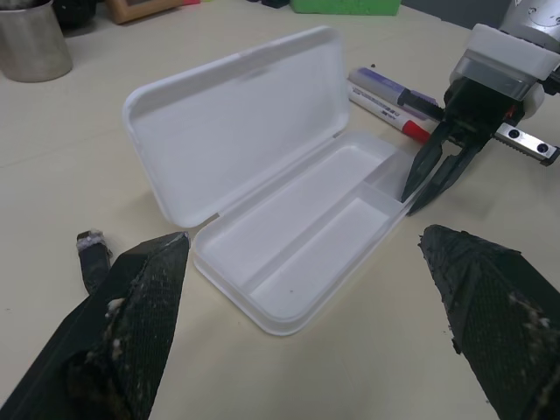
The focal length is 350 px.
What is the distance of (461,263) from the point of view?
82mm

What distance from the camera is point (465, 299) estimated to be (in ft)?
0.26

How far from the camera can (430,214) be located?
0.29 meters

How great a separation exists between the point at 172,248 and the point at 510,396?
0.08 m

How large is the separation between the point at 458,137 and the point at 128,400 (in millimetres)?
298

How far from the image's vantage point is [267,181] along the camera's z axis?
0.944ft

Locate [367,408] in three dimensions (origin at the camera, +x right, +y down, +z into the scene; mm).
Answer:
(47, 106, 184)

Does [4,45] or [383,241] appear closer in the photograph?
[383,241]

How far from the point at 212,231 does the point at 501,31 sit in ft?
0.79

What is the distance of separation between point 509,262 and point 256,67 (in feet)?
0.74

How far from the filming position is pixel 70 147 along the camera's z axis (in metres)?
0.33

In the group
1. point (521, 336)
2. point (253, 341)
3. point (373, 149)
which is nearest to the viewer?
point (521, 336)

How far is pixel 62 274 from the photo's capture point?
0.23 metres

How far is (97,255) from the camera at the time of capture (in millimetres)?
212

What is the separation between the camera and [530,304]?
6.1 centimetres

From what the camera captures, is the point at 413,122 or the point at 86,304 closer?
the point at 86,304

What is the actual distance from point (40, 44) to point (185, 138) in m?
0.30

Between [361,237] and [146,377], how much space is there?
0.711ft

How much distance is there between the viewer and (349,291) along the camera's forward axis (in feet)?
0.79

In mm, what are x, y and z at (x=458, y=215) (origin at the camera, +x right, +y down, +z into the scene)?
(154, 3, 294)

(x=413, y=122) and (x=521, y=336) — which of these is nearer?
(x=521, y=336)

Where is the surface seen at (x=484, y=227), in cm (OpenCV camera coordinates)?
(17.2, 1.3, 28.7)

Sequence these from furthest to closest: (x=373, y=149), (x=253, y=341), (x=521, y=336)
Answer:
(x=373, y=149)
(x=253, y=341)
(x=521, y=336)
